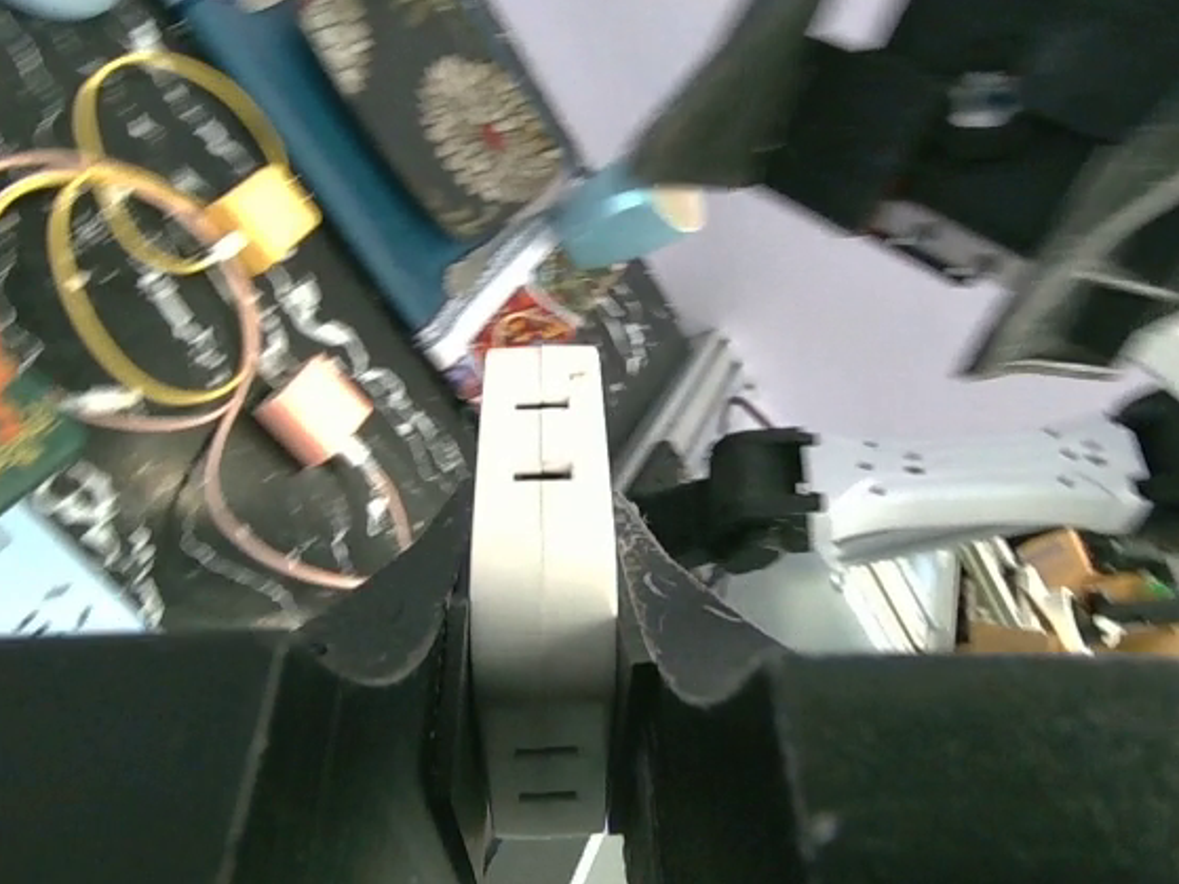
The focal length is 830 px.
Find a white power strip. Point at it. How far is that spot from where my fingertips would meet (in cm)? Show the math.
Where the fingertips would meet: at (551, 496), depth ≈ 14.9 cm
White power strip: at (543, 549), depth ≈ 9.3 cm
Ahead = object depth - fingertip depth = 9.3 - 14.9 = -5.6 cm
Right of the fingertips ≈ 0.0 cm
Down from the fingertips ≈ -0.1 cm
Distance = √(ahead² + right² + down²) = √((-5.6)² + 0.0² + (-0.1)²) = 5.6 cm
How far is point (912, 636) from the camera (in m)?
1.030
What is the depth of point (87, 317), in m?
0.375
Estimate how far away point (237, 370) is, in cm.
42.5
